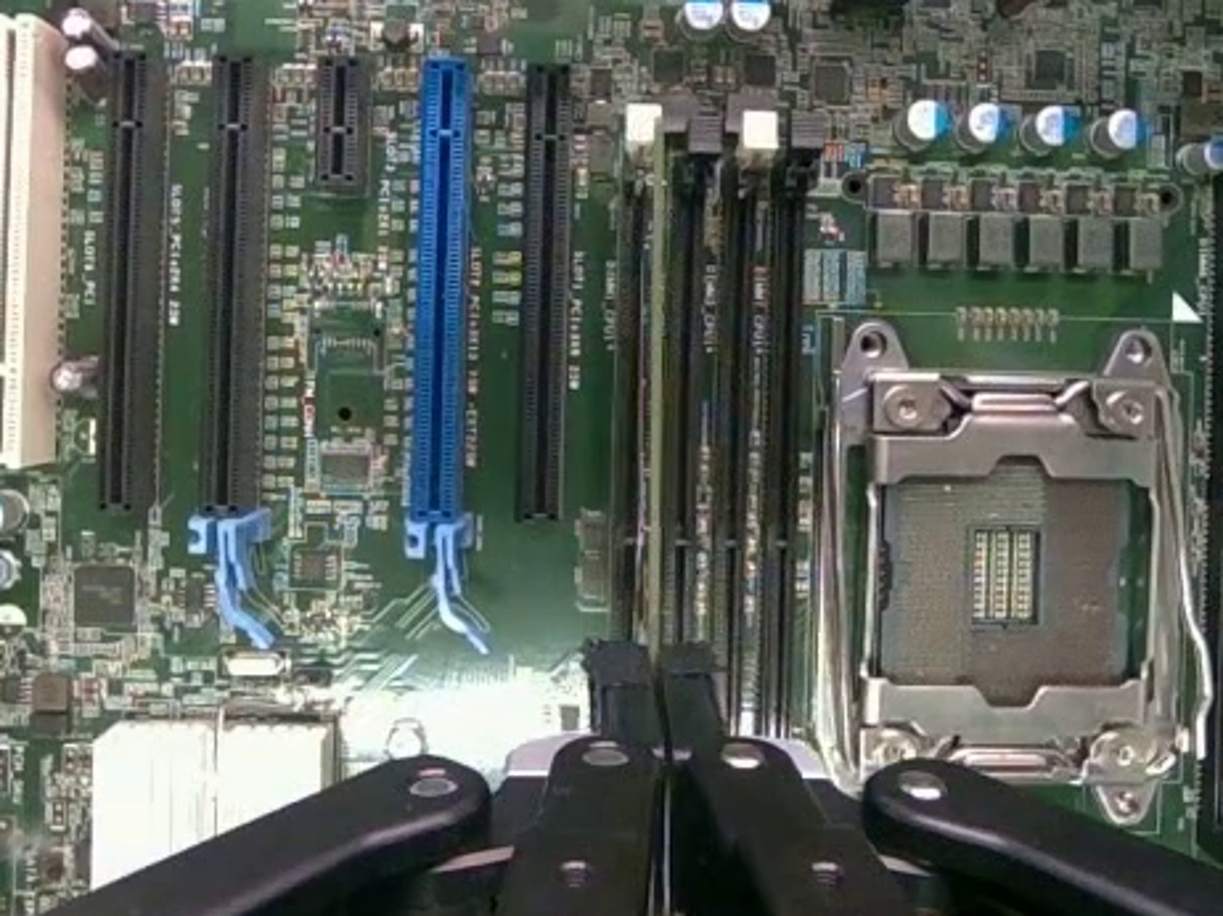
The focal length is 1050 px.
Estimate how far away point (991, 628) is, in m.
0.21
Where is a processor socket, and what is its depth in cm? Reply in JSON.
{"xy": [1009, 549], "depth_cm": 21.2}
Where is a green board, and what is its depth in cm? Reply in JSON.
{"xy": [321, 393], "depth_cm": 21.0}
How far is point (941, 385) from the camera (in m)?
0.21
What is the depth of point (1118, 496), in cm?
21.3
